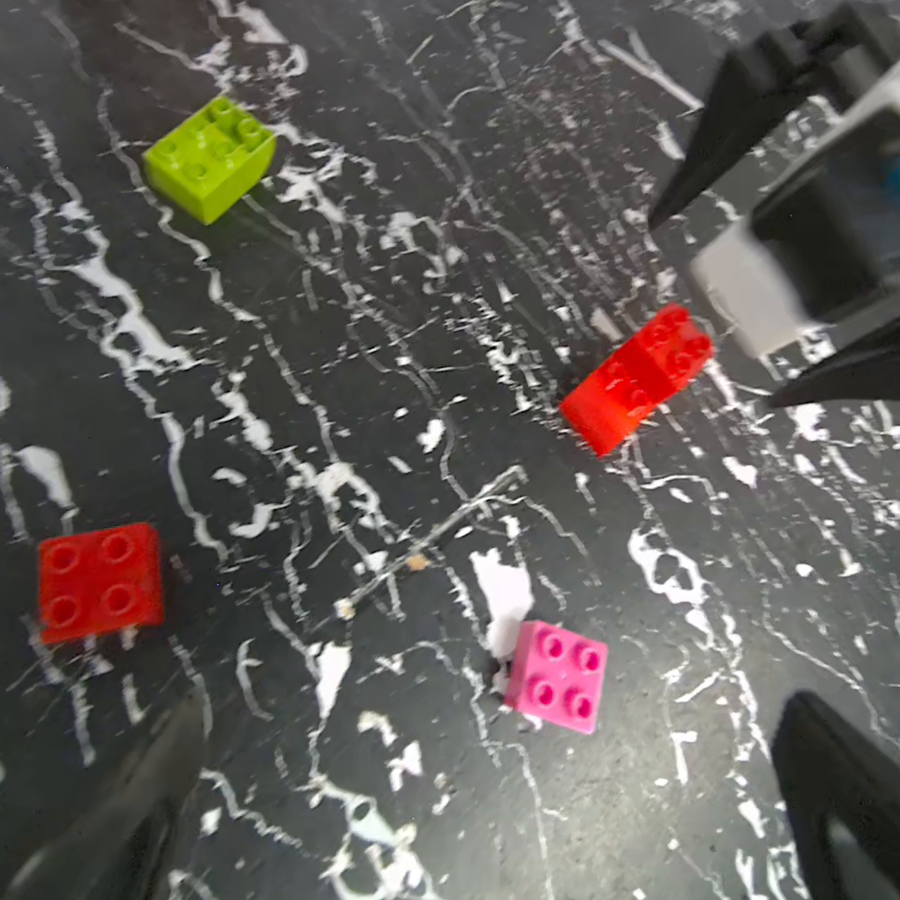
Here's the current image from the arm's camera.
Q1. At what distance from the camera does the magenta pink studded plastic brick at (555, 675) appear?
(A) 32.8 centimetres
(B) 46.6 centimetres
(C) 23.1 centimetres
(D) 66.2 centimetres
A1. (C)

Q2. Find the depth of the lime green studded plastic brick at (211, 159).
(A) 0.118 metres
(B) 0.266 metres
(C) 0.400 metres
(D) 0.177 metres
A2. (B)

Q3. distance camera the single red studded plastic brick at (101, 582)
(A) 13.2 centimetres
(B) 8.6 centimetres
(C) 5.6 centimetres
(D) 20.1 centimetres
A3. (D)

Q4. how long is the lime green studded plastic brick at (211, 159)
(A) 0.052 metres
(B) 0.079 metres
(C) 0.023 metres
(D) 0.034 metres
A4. (A)

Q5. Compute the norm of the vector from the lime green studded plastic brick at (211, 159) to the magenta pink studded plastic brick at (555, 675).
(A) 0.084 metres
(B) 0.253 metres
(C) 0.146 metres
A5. (B)

